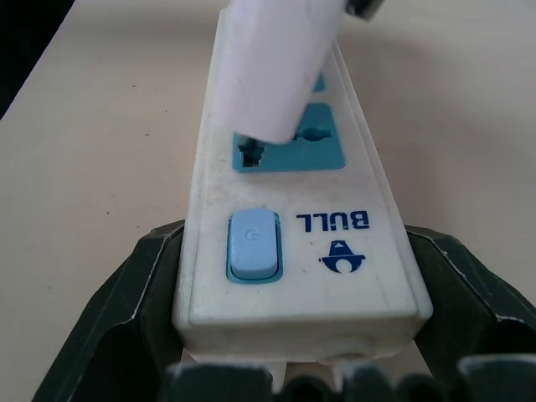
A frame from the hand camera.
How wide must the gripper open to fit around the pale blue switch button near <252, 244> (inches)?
roughly 0.5 in
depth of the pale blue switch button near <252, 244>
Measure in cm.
7.5 cm or so.
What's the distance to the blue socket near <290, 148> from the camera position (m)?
Roughly 0.097 m from the viewpoint.
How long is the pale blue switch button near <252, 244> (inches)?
I'd say 0.7 in.
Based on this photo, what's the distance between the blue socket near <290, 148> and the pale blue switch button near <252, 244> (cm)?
About 3.5 cm, straight-line.
